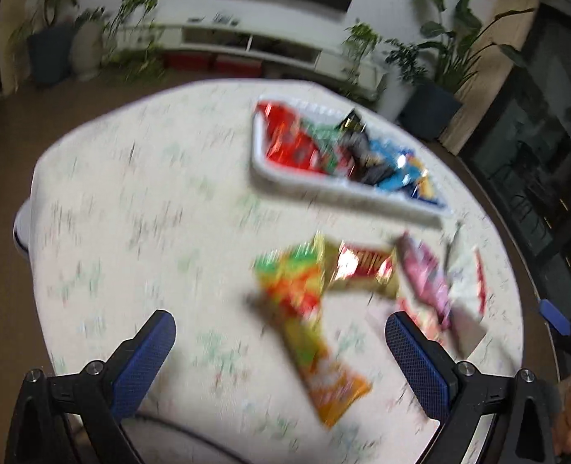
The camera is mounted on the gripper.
- Say how much deeper pixel column 446, row 221 sits than pixel column 119, row 199. In meters, please. Number only.
= 0.16
- Distance between pixel column 432, row 73 and the white tray at column 288, row 178 please
In meters, please. Number only.
= 2.41
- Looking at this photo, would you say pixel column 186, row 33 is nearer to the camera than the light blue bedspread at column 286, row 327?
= not in frame
